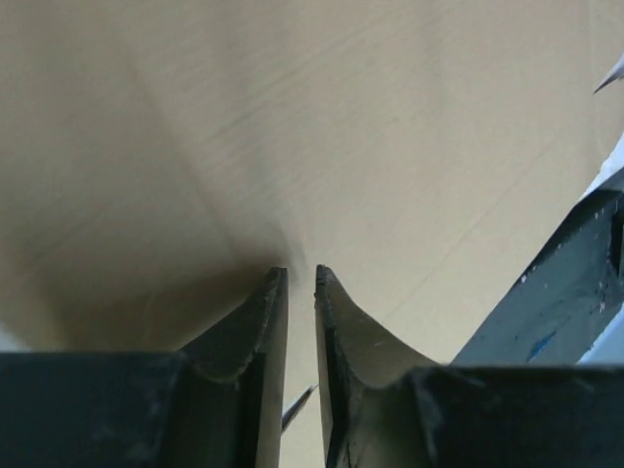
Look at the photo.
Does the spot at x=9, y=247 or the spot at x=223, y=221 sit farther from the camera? the spot at x=223, y=221
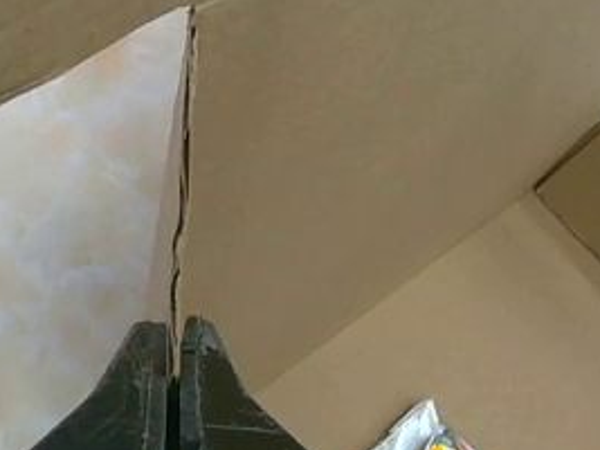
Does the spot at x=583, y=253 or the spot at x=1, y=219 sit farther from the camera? the spot at x=583, y=253
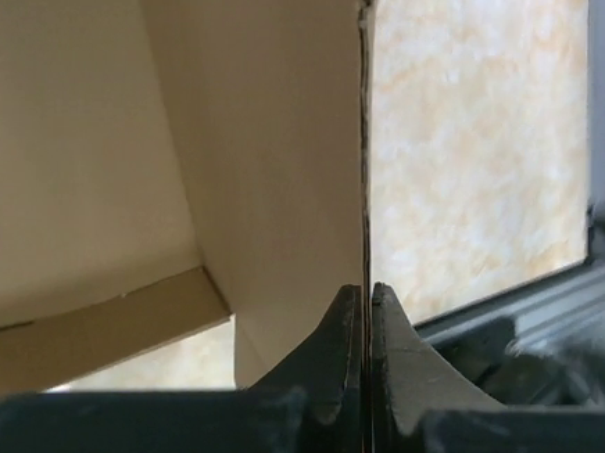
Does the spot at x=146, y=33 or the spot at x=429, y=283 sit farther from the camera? the spot at x=429, y=283
